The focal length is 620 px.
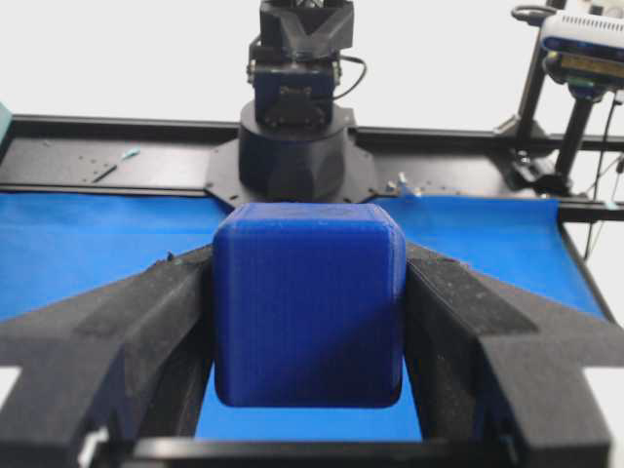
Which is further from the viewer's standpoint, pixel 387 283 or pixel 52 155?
pixel 52 155

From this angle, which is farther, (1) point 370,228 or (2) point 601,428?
(1) point 370,228

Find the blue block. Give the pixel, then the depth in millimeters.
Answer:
(306, 303), 136 millimeters

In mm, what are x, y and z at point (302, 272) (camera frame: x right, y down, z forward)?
(0, 9, 135)

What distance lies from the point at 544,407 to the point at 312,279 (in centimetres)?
6.2

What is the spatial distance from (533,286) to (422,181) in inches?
8.54

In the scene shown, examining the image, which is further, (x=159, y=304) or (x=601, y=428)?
(x=159, y=304)

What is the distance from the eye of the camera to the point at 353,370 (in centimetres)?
13.7

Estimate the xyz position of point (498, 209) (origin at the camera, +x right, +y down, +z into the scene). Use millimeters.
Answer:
(228, -25, 719)

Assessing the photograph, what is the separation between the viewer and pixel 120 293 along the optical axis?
11.6cm

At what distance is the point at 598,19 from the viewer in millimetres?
449

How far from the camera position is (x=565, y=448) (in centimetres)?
7.5

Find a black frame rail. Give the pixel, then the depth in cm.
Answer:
[116,129], 85.8 cm

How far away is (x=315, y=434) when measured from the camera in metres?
0.481

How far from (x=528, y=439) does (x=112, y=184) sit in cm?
71.7

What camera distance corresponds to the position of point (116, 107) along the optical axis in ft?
3.085

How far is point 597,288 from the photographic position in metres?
0.629

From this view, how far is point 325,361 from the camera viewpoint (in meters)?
0.137
